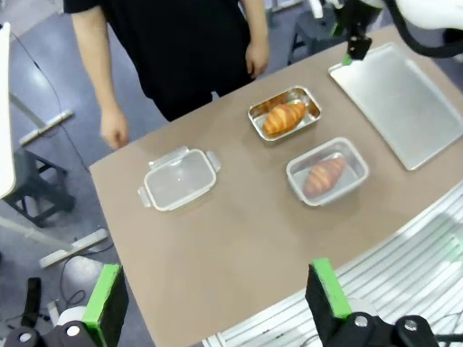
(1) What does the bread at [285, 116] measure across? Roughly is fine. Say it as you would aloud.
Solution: eight centimetres
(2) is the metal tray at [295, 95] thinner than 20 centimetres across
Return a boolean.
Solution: true
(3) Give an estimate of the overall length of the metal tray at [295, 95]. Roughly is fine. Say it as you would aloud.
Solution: nineteen centimetres
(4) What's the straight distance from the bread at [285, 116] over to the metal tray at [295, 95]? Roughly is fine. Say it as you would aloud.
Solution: ten centimetres
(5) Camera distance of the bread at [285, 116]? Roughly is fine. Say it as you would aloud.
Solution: eighty-seven centimetres
